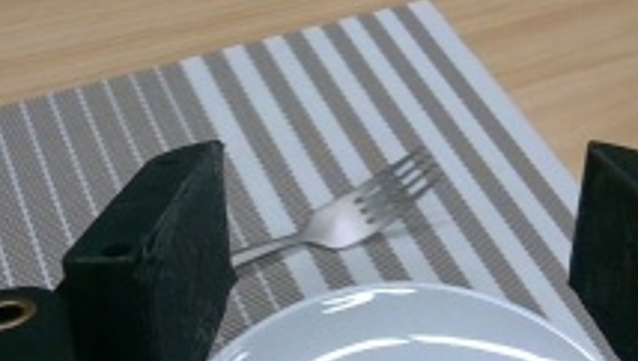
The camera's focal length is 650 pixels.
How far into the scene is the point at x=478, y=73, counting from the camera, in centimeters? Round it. Depth: 35 cm.
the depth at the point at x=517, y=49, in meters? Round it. Around 0.37 m.
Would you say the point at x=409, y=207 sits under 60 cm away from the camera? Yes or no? yes
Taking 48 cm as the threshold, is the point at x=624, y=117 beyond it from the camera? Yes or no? no
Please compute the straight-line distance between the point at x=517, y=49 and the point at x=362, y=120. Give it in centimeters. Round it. Looks like 11 cm.
